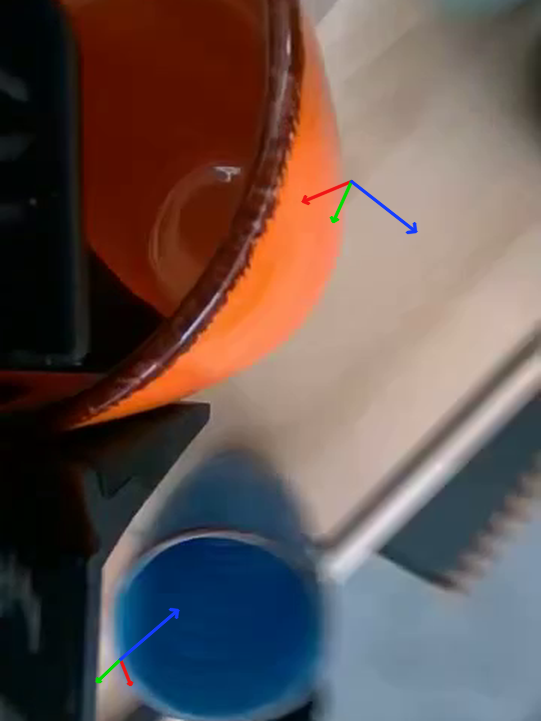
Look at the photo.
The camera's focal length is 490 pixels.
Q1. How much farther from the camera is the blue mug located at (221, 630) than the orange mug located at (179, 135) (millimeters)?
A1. 89

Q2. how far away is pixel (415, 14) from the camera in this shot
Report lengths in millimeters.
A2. 233

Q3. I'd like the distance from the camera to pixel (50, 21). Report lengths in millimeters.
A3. 34

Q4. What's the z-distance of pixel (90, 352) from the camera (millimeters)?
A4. 59

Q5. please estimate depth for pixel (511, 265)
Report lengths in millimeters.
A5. 262

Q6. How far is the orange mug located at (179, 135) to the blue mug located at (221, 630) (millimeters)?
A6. 201

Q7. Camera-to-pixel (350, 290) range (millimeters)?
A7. 264

